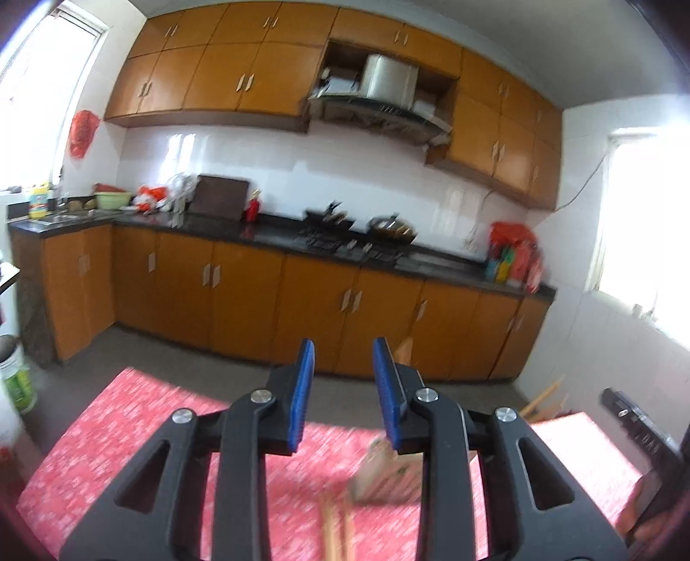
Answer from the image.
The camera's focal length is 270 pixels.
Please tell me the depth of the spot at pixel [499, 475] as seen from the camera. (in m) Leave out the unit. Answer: 0.050
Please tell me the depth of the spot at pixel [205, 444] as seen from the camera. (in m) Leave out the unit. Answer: 0.064
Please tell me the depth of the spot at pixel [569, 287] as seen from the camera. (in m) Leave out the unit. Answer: 1.433
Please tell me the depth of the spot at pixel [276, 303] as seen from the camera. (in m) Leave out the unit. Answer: 1.378
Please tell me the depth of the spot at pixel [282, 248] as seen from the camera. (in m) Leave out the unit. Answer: 1.302
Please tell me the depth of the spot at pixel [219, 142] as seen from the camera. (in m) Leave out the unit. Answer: 1.608
